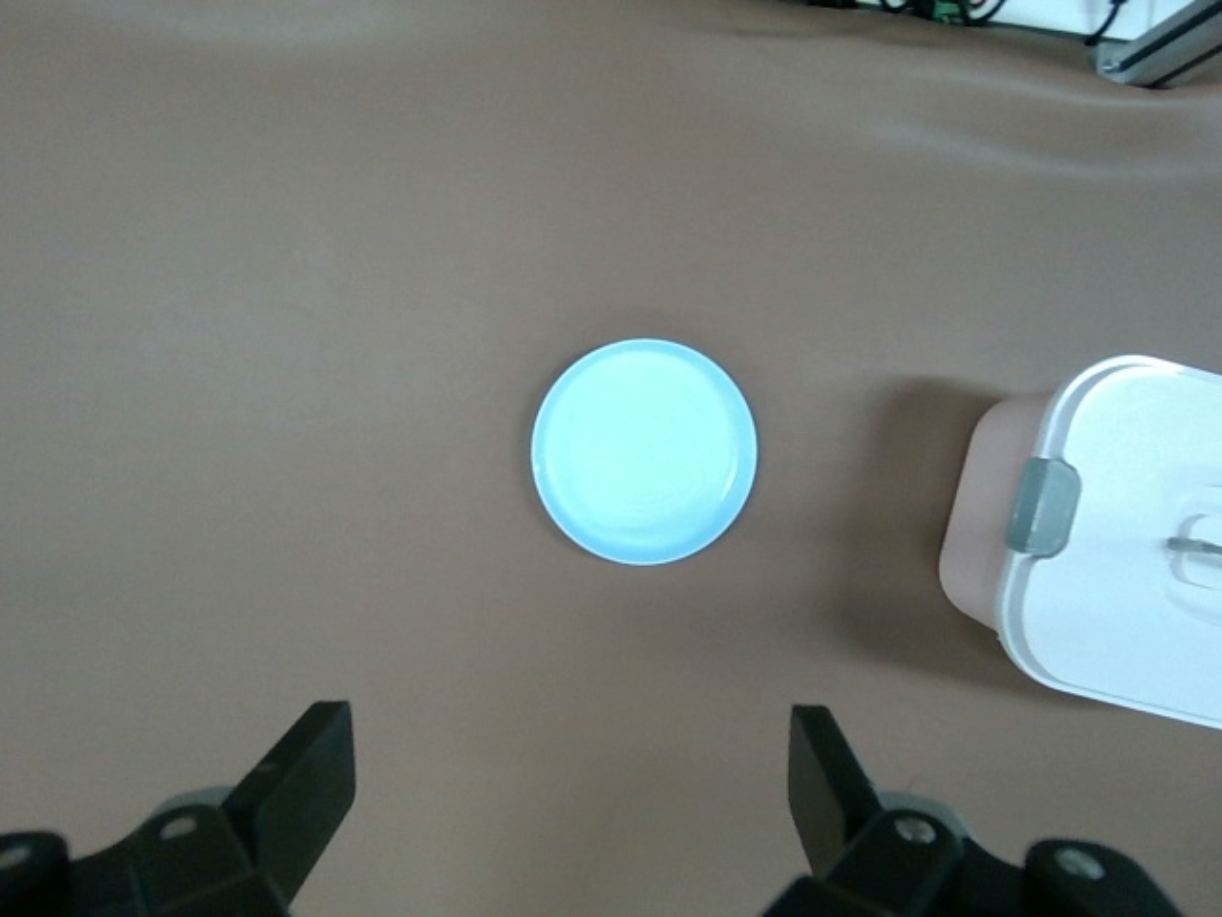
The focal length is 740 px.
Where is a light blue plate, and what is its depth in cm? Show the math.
Location: (642, 447)
Endpoints: (645, 341), (645, 564)
Size in pixels = 564 - 341 = 223 px
Physical size ≈ 18.6 cm
Depth = focal length × physical size / size in pixels = 740 × 18.6 / 223 = 61.7 cm
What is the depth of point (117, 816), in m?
0.61
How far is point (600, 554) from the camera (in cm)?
61.5
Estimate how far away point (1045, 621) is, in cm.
50.1
